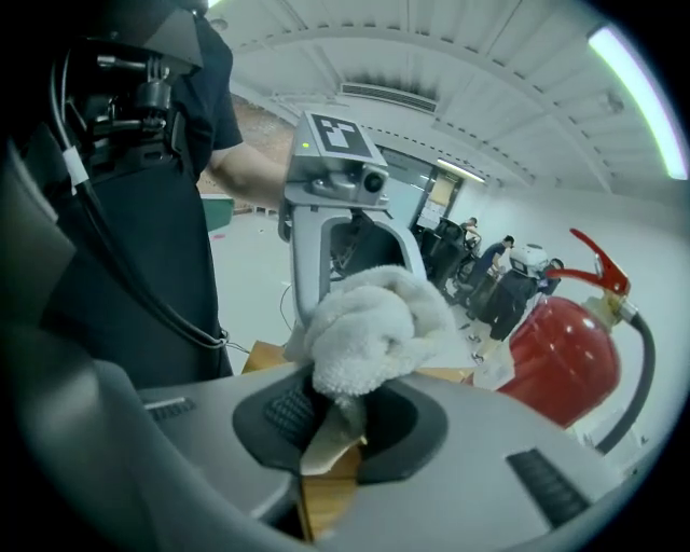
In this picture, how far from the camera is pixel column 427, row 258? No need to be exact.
approximately 147 centimetres

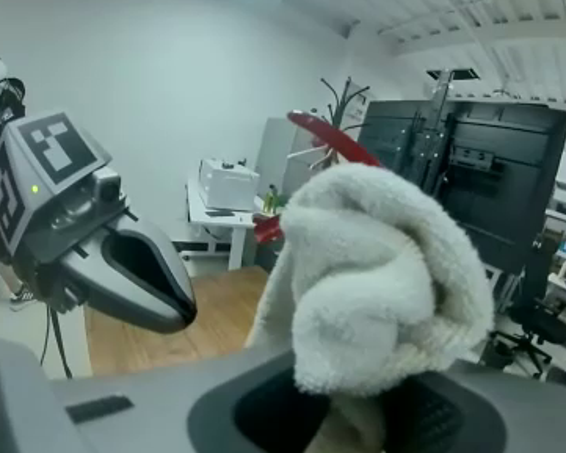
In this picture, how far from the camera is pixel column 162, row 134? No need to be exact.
approximately 197 centimetres

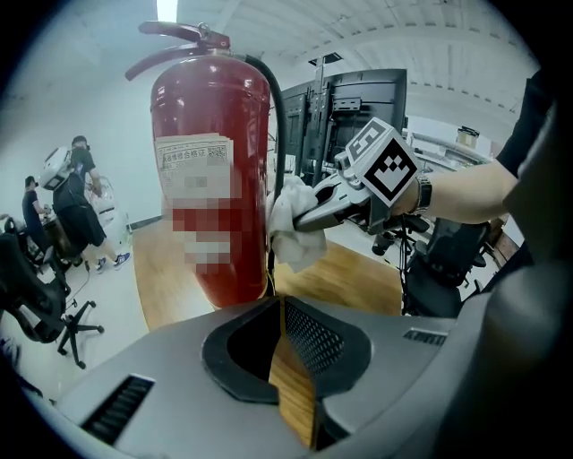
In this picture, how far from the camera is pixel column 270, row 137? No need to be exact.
approximately 131 centimetres

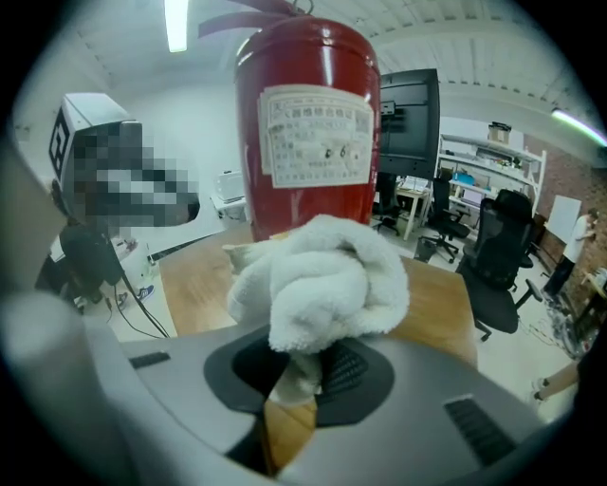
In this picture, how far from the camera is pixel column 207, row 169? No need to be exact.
approximately 168 centimetres

